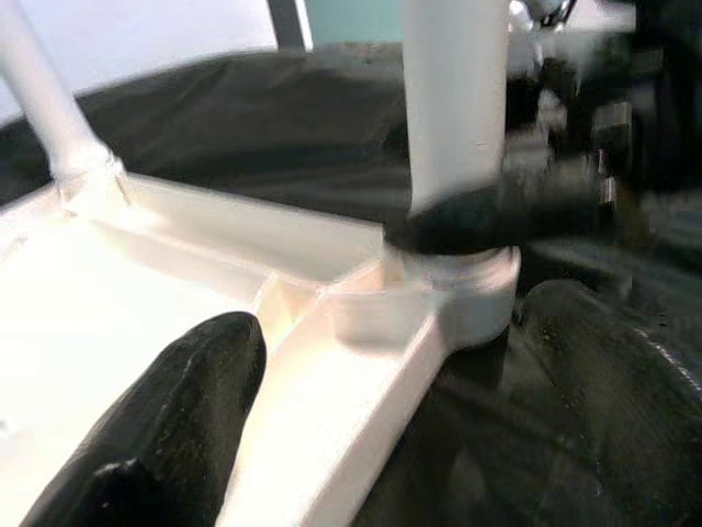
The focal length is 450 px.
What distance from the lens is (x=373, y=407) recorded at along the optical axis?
0.147 meters

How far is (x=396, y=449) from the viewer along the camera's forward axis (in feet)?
0.549

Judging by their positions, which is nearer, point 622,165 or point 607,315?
point 607,315

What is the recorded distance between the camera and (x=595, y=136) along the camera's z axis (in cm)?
13.9

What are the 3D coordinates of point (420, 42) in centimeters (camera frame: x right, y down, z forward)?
(2.0, -7.0, 14.0)

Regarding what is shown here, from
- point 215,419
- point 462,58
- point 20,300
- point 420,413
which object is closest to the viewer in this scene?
point 215,419

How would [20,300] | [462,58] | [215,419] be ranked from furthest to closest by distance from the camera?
[20,300] → [462,58] → [215,419]

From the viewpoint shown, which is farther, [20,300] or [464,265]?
[20,300]

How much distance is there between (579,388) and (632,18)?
137mm

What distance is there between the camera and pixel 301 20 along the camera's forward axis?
0.798m

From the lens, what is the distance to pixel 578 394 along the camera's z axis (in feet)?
0.273

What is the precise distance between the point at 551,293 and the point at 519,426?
0.093 metres

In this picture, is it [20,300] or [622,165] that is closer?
[622,165]

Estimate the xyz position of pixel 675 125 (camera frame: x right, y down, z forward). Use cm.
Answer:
(10.1, -4.4, 14.0)

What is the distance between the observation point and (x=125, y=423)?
0.196 feet

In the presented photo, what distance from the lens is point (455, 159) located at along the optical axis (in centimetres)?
15.5

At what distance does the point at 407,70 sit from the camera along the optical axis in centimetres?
15.1

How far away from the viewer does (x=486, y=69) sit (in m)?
0.140

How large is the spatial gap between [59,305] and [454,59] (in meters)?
0.252

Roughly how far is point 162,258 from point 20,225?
0.128 metres

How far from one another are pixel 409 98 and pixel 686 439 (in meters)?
0.129

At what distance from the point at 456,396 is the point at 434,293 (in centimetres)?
4.4

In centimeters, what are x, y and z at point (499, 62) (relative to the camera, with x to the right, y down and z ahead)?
(4.5, -6.4, 14.0)
